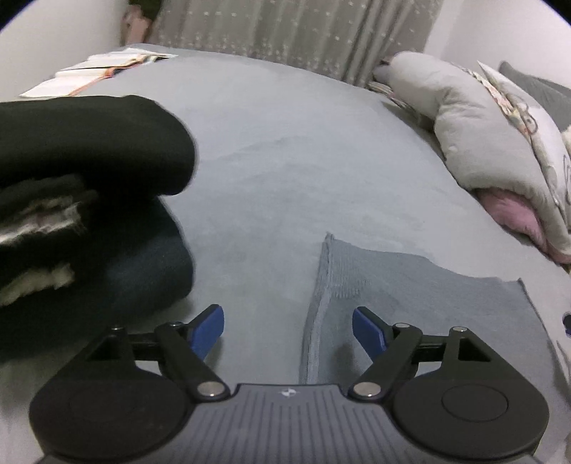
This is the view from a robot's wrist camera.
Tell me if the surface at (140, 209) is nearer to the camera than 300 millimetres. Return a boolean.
true
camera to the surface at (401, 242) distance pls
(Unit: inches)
11.8 inches
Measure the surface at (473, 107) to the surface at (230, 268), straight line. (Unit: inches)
29.0 inches
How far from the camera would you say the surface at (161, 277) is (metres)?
0.144 metres
